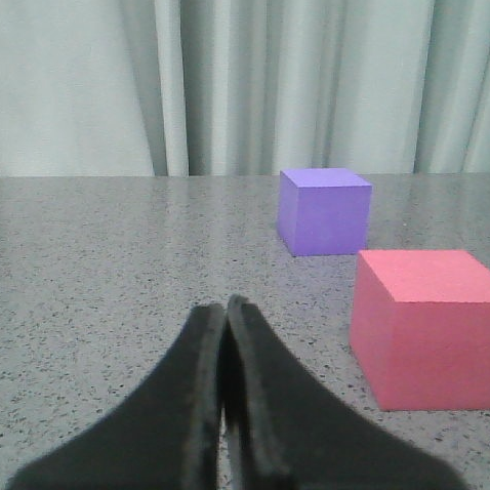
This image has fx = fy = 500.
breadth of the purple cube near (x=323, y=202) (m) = 0.081
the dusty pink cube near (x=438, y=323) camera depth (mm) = 226
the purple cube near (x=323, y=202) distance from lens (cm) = 39.9
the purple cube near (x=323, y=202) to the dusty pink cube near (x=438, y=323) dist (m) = 0.184
